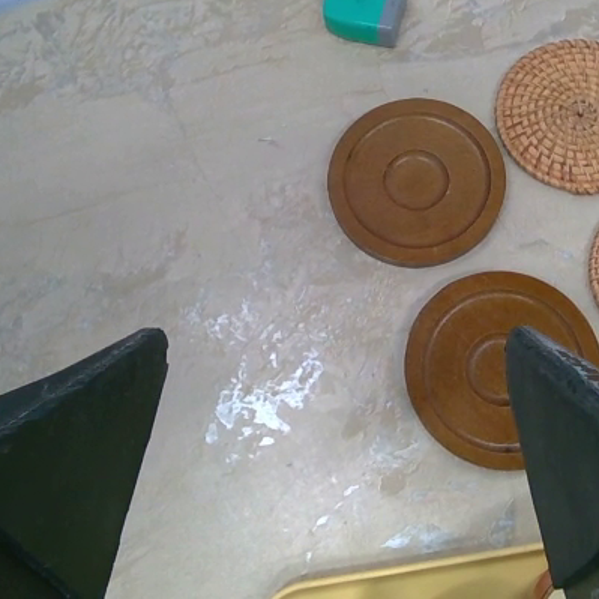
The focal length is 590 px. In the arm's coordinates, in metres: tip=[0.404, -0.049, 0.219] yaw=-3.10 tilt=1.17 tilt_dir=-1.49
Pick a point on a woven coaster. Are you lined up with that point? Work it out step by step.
Woven coaster: at (580, 110)
Going straight down, the gripper lands at: (386, 401)
Gap right in the image ≈ 0.127 m
Gap up in the image ≈ 0.176 m
Image right, in the arm's axes = (cos(yaw), sin(yaw)) = (cos(-3.10), sin(-3.10)) = (-0.999, -0.042)
Image up, in the arm's axes = (-sin(yaw), cos(yaw)) = (0.042, -0.999)
Move = gap right × image right + gap up × image up = 0.127 × (-0.999, -0.042) + 0.176 × (0.042, -0.999) = (-0.119, -0.181) m
Goal = tip + move = (0.404, -0.049) + (-0.119, -0.181) = (0.285, -0.230) m
Length of the move = √((-0.119)² + (-0.181)²) = 0.217 m
Lined up (within 0.02 m)? 0.217 ≥ 0.02, so no
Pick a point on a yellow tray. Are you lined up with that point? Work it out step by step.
Yellow tray: at (506, 572)
Going straight down, the gripper lands at: (386, 401)
Gap right in the image ≈ 0.060 m
Gap up in the image ≈ -0.088 m
Image right, in the arm's axes = (cos(yaw), sin(yaw)) = (cos(-3.10), sin(-3.10)) = (-0.999, -0.042)
Image up, in the arm's axes = (-sin(yaw), cos(yaw)) = (0.042, -0.999)
Move = gap right × image right + gap up × image up = 0.060 × (-0.999, -0.042) + (-0.088) × (0.042, -0.999) = (-0.064, 0.085) m
Goal = tip + move = (0.404, -0.049) + (-0.064, 0.085) = (0.340, 0.036) m
Length of the move = √((-0.064)² + 0.085²) = 0.106 m
Lined up (within 0.02 m)? 0.106 ≥ 0.02, so no
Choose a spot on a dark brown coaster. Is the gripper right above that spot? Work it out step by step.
Dark brown coaster: at (460, 332)
Going straight down, the gripper lands at: (386, 401)
Gap right in the image ≈ 0.044 m
Gap up in the image ≈ 0.037 m
Image right, in the arm's axes = (cos(yaw), sin(yaw)) = (cos(-3.10), sin(-3.10)) = (-0.999, -0.042)
Image up, in the arm's axes = (-sin(yaw), cos(yaw)) = (0.042, -0.999)
Move = gap right × image right + gap up × image up = 0.044 × (-0.999, -0.042) + 0.037 × (0.042, -0.999) = (-0.042, -0.039) m
Goal = tip + move = (0.404, -0.049) + (-0.042, -0.039) = (0.362, -0.088) m
Length of the move = √((-0.042)² + (-0.039)²) = 0.057 m
Lined up (within 0.02 m)? 0.057 ≥ 0.02, so no
